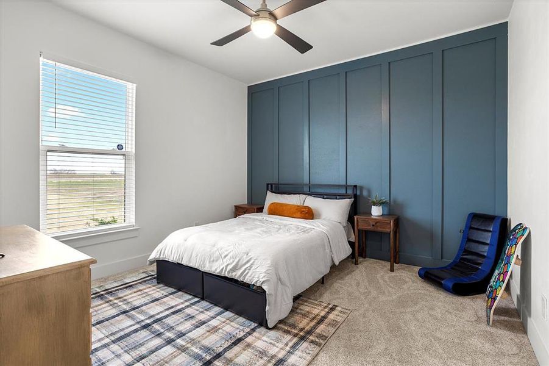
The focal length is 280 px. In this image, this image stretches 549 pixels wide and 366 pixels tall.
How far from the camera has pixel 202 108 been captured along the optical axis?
4.43m

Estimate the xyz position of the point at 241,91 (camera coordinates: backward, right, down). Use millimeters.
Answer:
(-5203, -606, -1678)

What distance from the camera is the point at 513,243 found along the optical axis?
2.32 meters

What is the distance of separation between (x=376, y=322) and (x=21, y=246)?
2.39 meters

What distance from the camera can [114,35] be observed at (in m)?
3.32

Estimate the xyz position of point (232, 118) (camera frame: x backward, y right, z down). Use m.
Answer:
(-4.99, -0.74, -1.15)

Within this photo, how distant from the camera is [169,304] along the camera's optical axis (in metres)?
2.61

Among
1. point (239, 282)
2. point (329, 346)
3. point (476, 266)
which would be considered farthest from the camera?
point (476, 266)

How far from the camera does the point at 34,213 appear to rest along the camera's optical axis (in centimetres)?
272

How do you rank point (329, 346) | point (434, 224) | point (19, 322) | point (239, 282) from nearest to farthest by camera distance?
1. point (19, 322)
2. point (329, 346)
3. point (239, 282)
4. point (434, 224)

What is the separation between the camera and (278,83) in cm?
493

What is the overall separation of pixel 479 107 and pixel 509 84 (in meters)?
0.34

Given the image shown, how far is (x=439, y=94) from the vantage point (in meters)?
3.52

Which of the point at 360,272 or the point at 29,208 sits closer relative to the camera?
the point at 29,208

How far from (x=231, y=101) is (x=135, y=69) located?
1732mm

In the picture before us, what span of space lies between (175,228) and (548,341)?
153 inches

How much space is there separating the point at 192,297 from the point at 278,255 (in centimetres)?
105

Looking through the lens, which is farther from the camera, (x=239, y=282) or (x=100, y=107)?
(x=100, y=107)

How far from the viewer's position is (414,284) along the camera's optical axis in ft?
10.0

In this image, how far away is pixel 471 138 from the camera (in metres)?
3.34

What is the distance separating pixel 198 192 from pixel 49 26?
255 cm

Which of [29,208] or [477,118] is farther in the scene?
[477,118]

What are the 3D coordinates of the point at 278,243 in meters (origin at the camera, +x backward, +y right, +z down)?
(-2.58, 0.03, 0.55)
